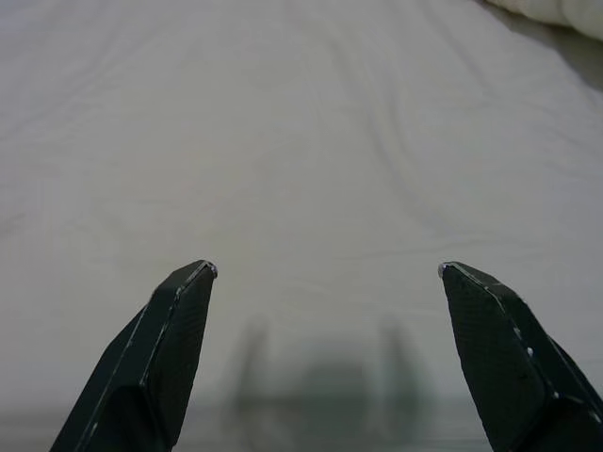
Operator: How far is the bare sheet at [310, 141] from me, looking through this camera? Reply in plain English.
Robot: Estimated at 298 mm.
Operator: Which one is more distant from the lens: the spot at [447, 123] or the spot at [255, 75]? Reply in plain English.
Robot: The spot at [255, 75] is further.
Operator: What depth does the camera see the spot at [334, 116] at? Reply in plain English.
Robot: The depth is 311 mm.
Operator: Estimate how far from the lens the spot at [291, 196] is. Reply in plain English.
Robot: Estimated at 270 mm.
